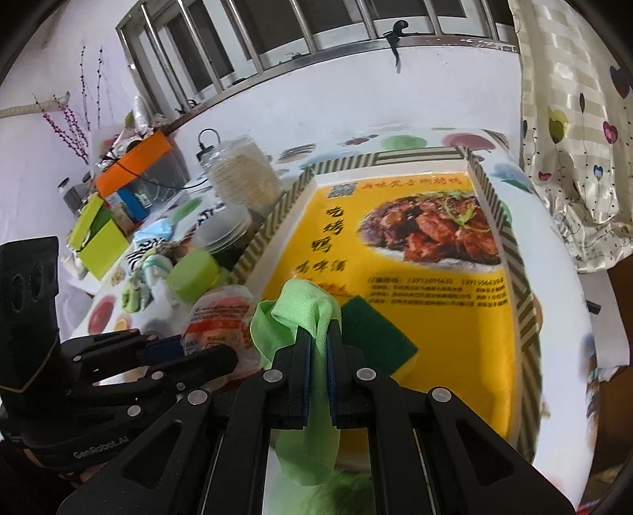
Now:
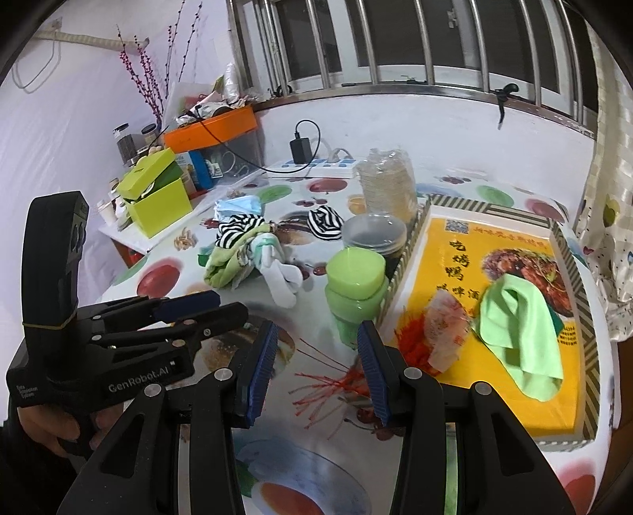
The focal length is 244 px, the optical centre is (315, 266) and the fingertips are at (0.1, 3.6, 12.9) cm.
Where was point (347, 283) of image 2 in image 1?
[176, 289]
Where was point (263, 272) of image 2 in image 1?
[152, 291]
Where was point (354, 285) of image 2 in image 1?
[177, 290]
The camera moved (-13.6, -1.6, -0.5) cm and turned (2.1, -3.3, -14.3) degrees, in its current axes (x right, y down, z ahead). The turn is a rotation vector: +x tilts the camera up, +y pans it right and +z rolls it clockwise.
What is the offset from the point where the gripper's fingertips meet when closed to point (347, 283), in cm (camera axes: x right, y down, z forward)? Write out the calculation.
In image 1: (176, 289)
Lens distortion: too large to triangulate
Depth: about 19.6 cm
Right of the camera = (x - centre x) * depth / focal length = (347 - 315) * 19.6 / 244 = 2.6 cm
Down from the camera = (y - centre y) * depth / focal length = (283 - 266) * 19.6 / 244 = 1.4 cm
From the fingertips = (right, down, depth) - fingertips = (2.6, 1.4, 19.6) - (0.1, 3.6, 12.9) = (2.5, -2.2, 6.7) cm
If I closed now, would that point be between the fingertips? no
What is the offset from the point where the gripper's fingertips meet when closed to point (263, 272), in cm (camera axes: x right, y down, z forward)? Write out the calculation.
In image 1: (152, 291)
Lens distortion: too large to triangulate
Depth: about 27.8 cm
Right of the camera = (x - centre x) * depth / focal length = (263 - 315) * 27.8 / 244 = -5.9 cm
Down from the camera = (y - centre y) * depth / focal length = (272 - 266) * 27.8 / 244 = 0.7 cm
From the fingertips = (right, down, depth) - fingertips = (-5.9, 0.7, 27.8) - (0.1, 3.6, 12.9) = (-6.0, -2.9, 14.9) cm
If I closed now, would that point be between the fingertips? no
